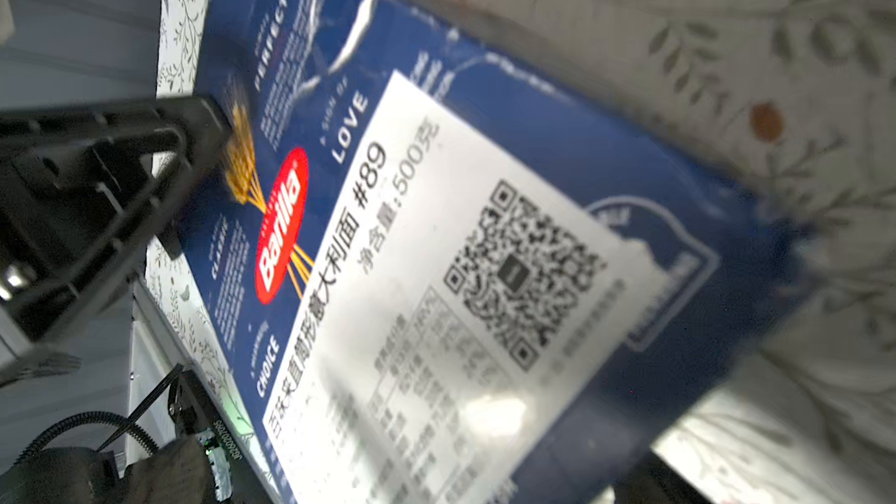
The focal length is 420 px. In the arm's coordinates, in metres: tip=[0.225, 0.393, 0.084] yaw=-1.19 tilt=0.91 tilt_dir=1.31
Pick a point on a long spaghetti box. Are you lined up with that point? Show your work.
Long spaghetti box: pixel (484, 277)
Spot straight below the gripper: (405, 461)
Offset right in the picture ~ 0.022 m
Offset up in the picture ~ 0.040 m
Picture right, in the arm's axes = (cos(yaw), sin(yaw)) = (cos(-1.19), sin(-1.19)) = (0.372, -0.928)
Picture up, in the arm's axes = (-sin(yaw), cos(yaw)) = (0.928, 0.372)
Move = offset right * picture right + offset up * picture up = 0.022 * (0.372, -0.928) + 0.040 * (0.928, 0.372) = (0.045, -0.006) m
Target = tip + move = (0.225, 0.393) + (0.045, -0.006) = (0.270, 0.387) m
Distance to move = sqrt(0.045**2 + (-0.006)**2) = 0.045 m
Lined up (within 0.02 m)? 0.045 >= 0.02, so no
